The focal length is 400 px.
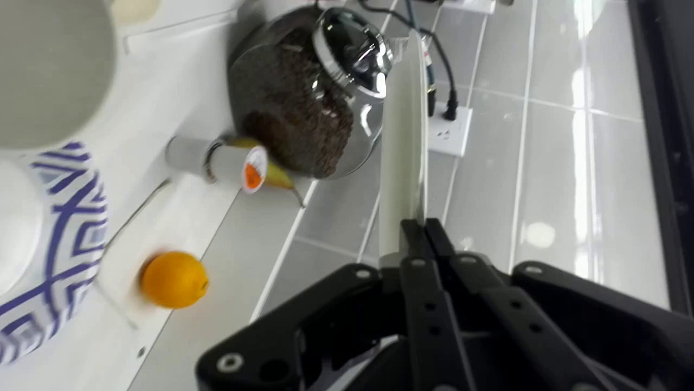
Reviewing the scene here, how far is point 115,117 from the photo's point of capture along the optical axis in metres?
0.340

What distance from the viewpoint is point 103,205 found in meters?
0.344

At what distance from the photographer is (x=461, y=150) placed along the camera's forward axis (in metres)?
0.669

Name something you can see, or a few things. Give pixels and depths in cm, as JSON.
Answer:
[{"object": "plate", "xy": [402, 142], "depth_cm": 17.1}]

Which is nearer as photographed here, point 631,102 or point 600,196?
point 600,196

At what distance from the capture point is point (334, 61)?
0.449 meters

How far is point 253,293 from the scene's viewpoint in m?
0.533

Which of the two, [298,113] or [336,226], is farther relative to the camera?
[336,226]

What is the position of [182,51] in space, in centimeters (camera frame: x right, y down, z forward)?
(-16.7, -14.7, 39.8)

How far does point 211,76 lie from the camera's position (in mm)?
457

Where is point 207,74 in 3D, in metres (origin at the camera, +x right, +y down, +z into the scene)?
(-0.161, -0.140, 0.450)

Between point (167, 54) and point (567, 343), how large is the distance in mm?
405

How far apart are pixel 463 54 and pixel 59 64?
765 millimetres

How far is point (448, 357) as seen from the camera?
0.077 m

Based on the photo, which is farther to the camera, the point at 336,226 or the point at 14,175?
the point at 336,226

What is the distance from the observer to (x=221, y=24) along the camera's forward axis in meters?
0.451

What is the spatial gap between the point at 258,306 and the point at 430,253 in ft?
1.427
